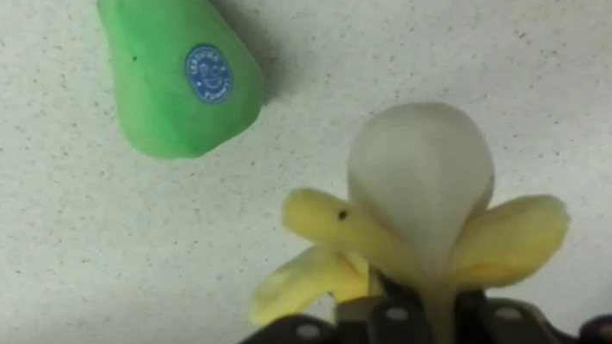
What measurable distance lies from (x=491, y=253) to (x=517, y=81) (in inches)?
8.34

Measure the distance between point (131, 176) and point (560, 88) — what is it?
0.782 feet

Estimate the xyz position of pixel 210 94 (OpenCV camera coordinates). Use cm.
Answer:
(-3.9, -3.1, 26.0)

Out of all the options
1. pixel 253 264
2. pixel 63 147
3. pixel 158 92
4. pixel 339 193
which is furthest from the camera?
pixel 253 264

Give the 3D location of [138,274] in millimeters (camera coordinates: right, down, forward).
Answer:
(-107, 65, 400)

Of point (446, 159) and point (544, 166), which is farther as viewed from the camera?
point (544, 166)

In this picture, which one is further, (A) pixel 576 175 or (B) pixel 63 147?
(A) pixel 576 175

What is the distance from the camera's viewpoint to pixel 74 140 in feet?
1.089

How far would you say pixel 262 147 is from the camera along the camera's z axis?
0.350 meters

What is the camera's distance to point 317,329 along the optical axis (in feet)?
0.390

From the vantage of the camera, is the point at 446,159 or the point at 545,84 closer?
the point at 446,159

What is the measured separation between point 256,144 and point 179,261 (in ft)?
0.332

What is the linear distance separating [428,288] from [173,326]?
0.321 m

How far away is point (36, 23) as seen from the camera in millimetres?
291

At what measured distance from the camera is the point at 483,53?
33.0cm

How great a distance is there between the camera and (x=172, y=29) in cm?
25.6

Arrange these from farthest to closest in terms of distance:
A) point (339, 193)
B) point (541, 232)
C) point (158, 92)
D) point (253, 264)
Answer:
point (253, 264)
point (339, 193)
point (158, 92)
point (541, 232)

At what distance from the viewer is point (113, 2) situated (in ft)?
0.851

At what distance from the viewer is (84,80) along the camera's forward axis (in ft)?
1.020

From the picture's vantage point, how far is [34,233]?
36.7cm

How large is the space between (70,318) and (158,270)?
7.4cm

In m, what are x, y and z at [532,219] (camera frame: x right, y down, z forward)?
(0.056, 0.012, 0.158)

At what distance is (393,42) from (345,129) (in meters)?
0.055
